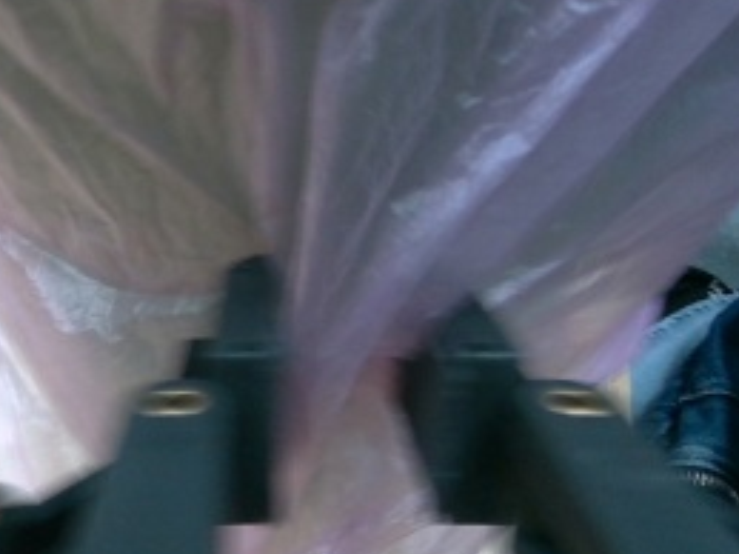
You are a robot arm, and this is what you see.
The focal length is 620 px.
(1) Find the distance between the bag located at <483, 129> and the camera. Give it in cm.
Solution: approximately 9.1 centimeters
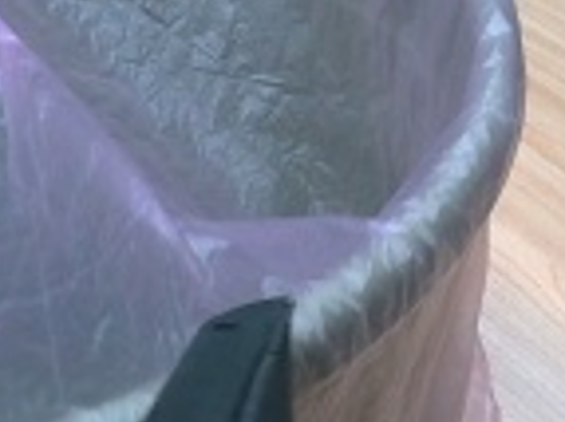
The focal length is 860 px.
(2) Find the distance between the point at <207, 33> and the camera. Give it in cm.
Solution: approximately 25.4 centimeters
